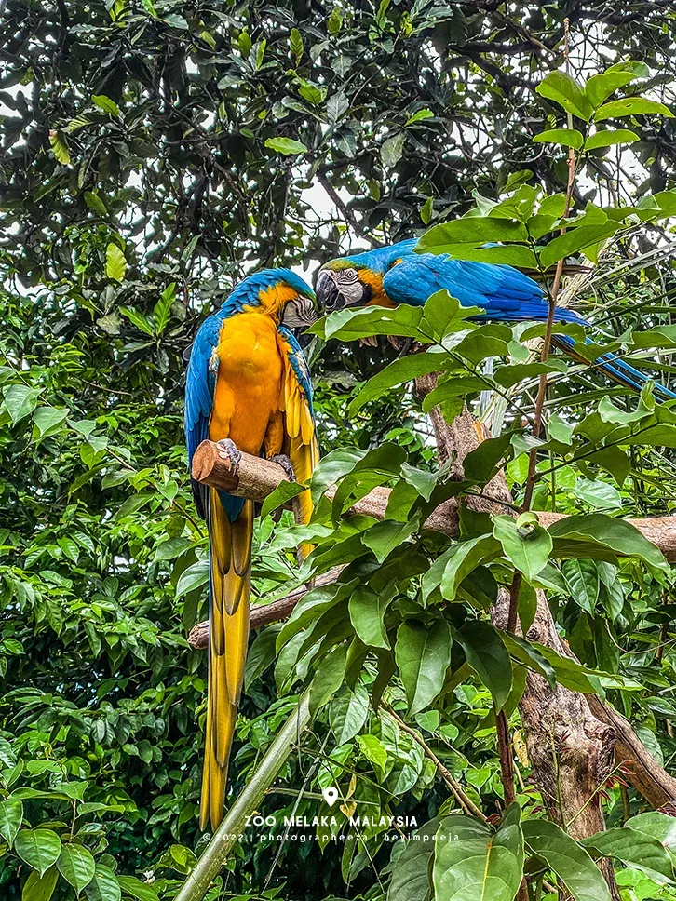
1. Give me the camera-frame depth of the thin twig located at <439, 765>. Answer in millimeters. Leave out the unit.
1530
